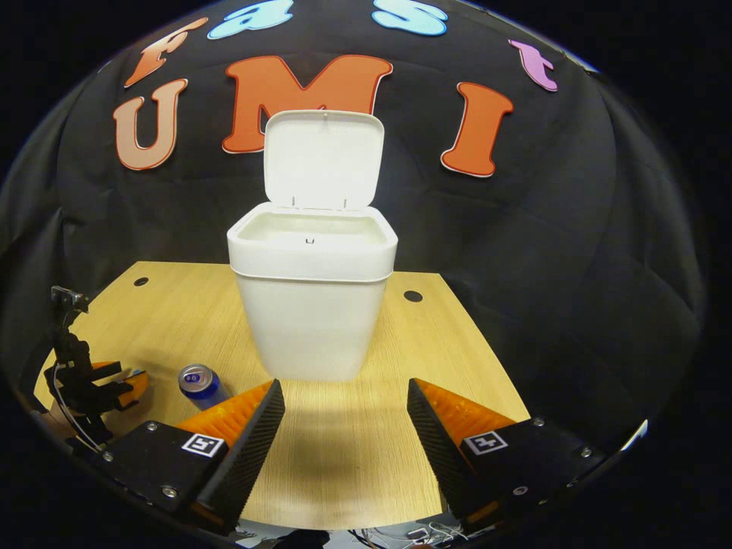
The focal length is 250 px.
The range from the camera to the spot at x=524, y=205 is 56.2 centimetres.
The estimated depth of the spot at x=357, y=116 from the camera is 30.6 centimetres.
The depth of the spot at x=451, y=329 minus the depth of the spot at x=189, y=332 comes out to 12.7 centimetres.
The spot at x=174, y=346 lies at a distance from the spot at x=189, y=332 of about 5.4 centimetres.
